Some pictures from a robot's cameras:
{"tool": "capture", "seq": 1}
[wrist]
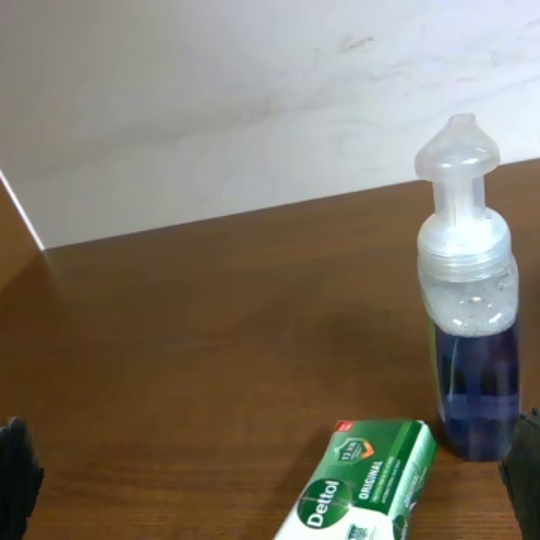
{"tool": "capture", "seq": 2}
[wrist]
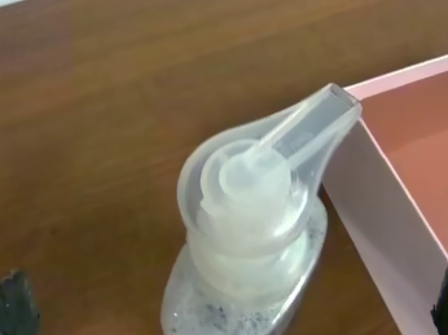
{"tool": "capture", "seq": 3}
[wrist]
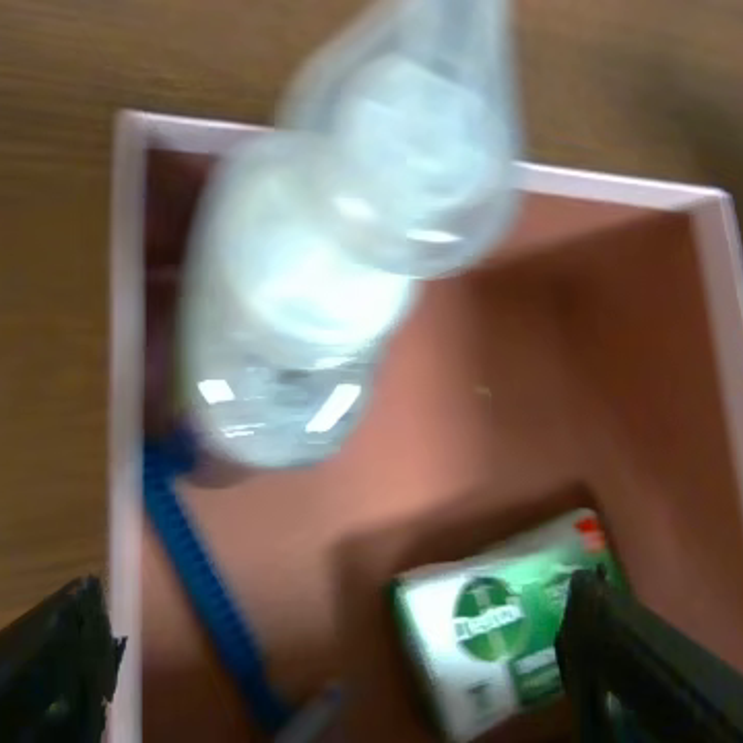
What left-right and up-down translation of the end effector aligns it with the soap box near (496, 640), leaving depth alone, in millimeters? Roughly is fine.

Right: 53 mm, then down: 111 mm

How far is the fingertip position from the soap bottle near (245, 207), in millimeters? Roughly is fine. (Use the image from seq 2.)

25 mm

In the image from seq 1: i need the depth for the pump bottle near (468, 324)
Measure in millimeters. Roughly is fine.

218 mm

